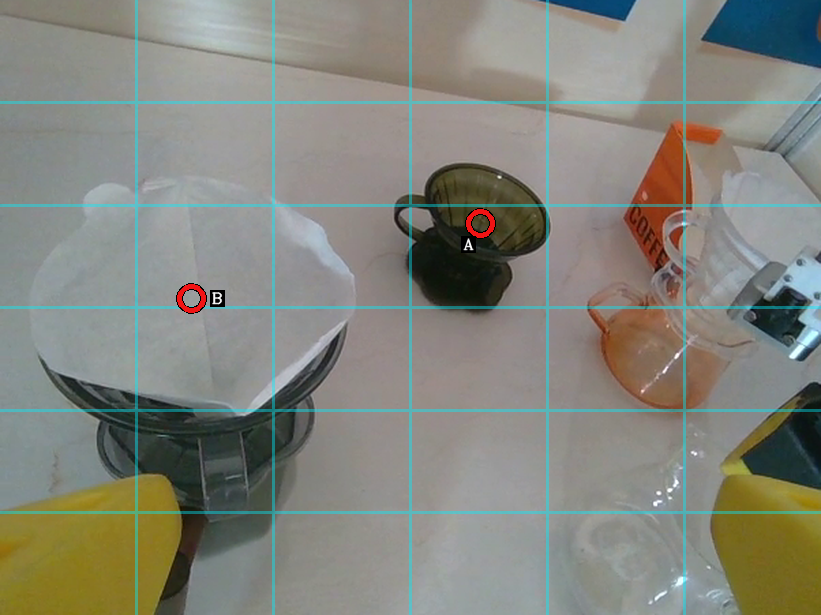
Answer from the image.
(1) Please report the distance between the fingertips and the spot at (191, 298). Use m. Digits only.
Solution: 0.161
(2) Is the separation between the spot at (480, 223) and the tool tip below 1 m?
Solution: yes
